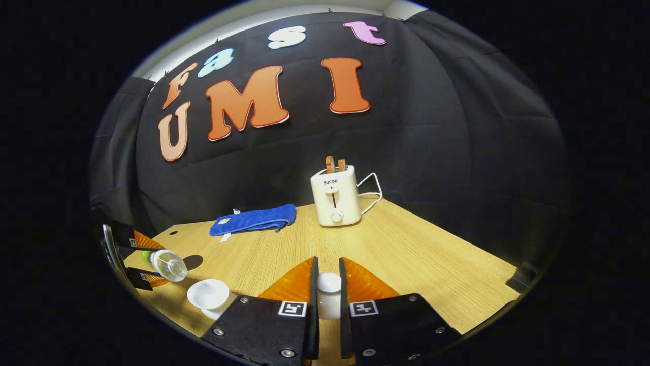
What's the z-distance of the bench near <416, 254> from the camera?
25 cm.
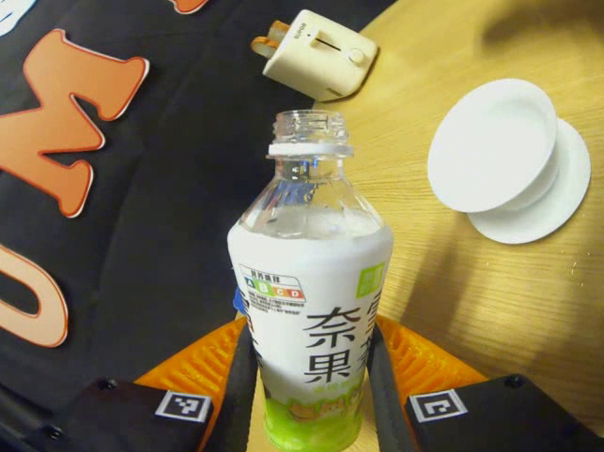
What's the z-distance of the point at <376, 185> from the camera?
32 cm.
